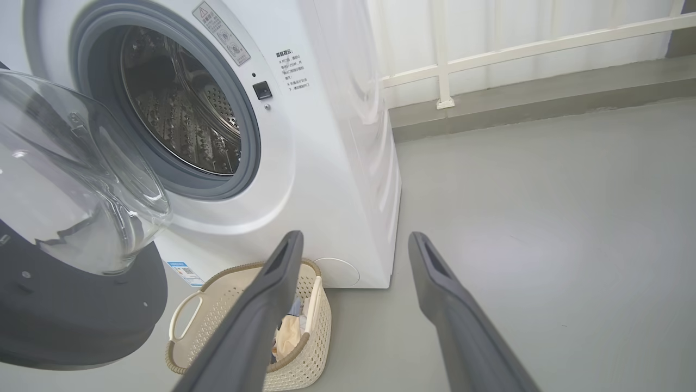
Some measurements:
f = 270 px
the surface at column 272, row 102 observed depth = 37.4 cm
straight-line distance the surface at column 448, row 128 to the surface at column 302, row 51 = 89.7 cm
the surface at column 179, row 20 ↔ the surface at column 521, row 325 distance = 69.1 cm
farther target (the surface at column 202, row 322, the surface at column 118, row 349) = the surface at column 202, row 322
